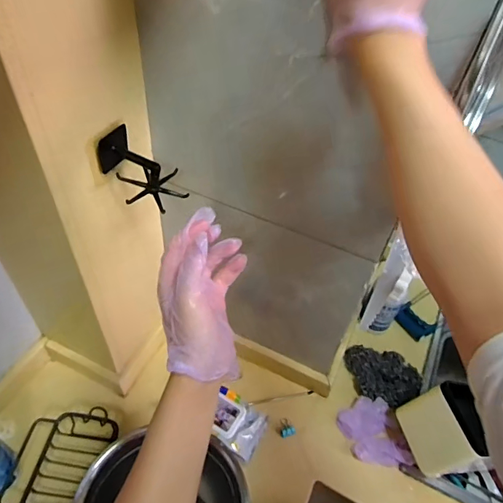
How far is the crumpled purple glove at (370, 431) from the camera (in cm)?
75.5
